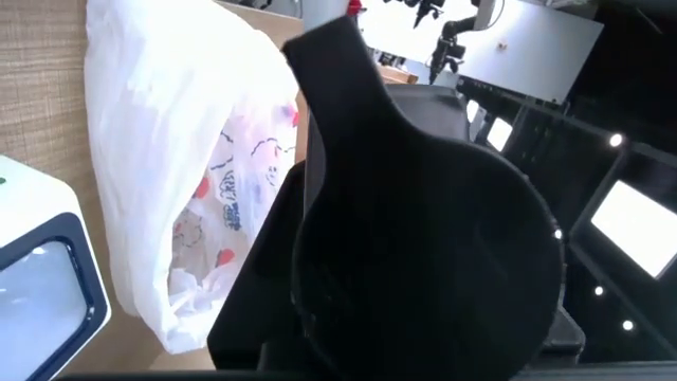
**If you stretched a string from the bag at (180, 180) straight to the spot at pixel (6, 315), how long would it be?**
0.107 m.

**distance the packet at (138, 138) and the spot at pixel (166, 164)**
0.026 m.

**how about the bag at (180, 180), is it farther than 0.09 m from the camera
Reply YES or NO.**
YES.

**dist the spot at pixel (33, 227) to the spot at pixel (200, 161)?**
0.092 m.

**Measure how far the spot at pixel (516, 48) and the spot at pixel (136, 276) are from each other.**
5.145 m.

**depth of the spot at pixel (200, 161)**
0.227 m.

